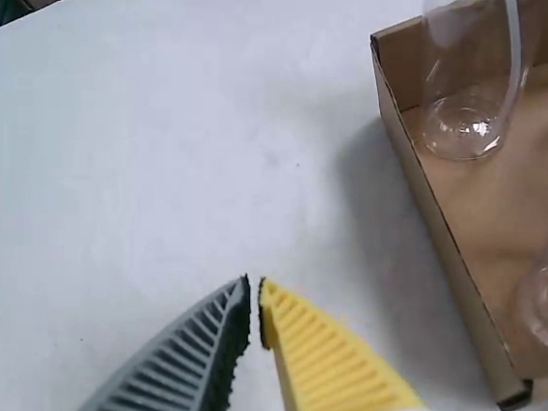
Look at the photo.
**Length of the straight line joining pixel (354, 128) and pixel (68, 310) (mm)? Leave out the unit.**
169

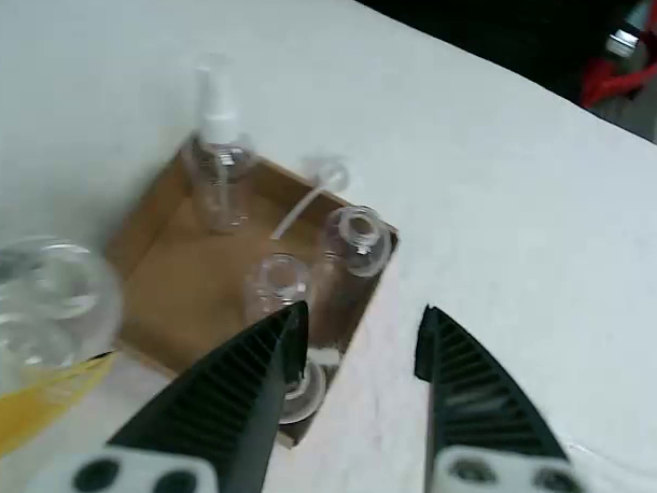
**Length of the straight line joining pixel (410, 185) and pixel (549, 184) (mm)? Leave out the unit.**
125

